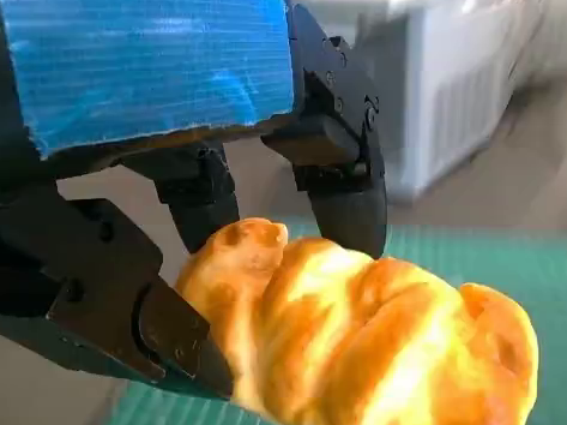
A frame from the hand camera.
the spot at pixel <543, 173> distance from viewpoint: 154.6 cm
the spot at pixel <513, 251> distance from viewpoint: 33.0 cm
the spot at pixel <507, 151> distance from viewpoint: 169.2 cm
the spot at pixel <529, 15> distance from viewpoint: 177.7 cm
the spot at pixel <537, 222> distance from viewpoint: 131.7 cm
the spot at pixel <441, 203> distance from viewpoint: 144.5 cm
